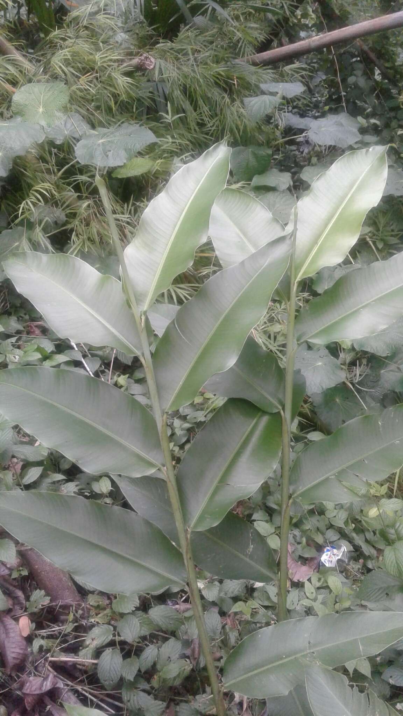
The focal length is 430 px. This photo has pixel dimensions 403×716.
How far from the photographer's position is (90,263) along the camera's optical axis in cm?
141

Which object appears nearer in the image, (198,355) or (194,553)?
(198,355)

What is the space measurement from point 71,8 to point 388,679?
247 centimetres

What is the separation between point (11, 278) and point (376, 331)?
46 cm

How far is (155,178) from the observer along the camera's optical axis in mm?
1556

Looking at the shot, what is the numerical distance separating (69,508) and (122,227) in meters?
1.15

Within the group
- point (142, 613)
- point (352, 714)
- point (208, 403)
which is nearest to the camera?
point (352, 714)

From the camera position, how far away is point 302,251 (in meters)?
0.58

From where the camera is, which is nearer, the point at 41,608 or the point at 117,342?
the point at 117,342

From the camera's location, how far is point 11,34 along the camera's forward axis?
176cm

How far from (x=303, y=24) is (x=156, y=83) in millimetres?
1285

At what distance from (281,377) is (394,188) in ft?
4.46

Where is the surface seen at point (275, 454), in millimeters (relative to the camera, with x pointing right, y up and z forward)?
(96, -125, 561)

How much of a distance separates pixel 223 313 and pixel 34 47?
194 centimetres

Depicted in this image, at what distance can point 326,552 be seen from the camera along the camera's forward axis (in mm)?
972

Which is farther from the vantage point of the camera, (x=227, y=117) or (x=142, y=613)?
(x=227, y=117)

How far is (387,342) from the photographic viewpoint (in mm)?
1211

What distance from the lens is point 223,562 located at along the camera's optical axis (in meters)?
0.60

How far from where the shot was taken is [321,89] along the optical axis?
2404mm

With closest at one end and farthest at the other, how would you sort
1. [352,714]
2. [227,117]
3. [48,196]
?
1. [352,714]
2. [48,196]
3. [227,117]

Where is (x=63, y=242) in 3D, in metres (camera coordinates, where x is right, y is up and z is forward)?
(-0.48, 0.40, 1.51)

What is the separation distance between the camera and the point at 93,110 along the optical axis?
1565 millimetres

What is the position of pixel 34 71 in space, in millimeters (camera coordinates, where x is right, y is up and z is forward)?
(-602, 1035, 1563)
